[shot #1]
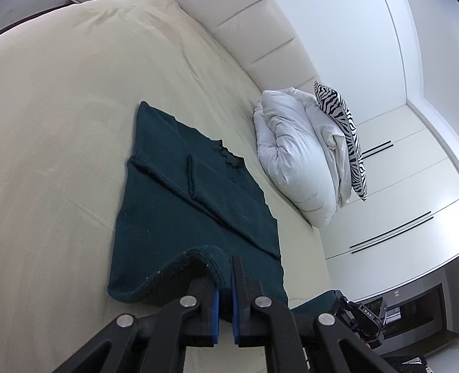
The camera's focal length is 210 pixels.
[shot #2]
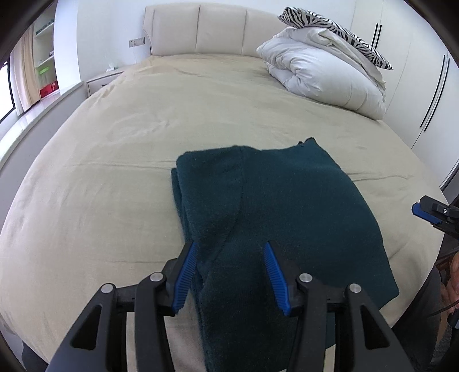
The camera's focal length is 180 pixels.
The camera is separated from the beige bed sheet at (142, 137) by 26.2 cm.
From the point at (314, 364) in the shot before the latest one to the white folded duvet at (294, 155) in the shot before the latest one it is 72.8 cm.
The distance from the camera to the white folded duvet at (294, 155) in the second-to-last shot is 72.6 cm.
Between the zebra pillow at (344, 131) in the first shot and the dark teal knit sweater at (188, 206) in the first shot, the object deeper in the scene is the zebra pillow.
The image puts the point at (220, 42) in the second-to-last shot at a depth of 139.9 cm.
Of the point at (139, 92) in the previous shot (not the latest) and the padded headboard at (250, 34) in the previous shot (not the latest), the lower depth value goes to the point at (139, 92) in the previous shot (not the latest).
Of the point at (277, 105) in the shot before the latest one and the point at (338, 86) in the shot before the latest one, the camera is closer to the point at (277, 105) in the shot before the latest one.
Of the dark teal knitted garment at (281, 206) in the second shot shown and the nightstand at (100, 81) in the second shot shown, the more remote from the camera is the nightstand.
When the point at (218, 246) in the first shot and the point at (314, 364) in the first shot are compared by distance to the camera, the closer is the point at (314, 364) in the first shot.
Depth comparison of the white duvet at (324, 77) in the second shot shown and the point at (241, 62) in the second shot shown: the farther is the point at (241, 62) in the second shot shown.
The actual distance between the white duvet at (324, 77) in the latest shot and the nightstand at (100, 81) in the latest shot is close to 181.2 cm.
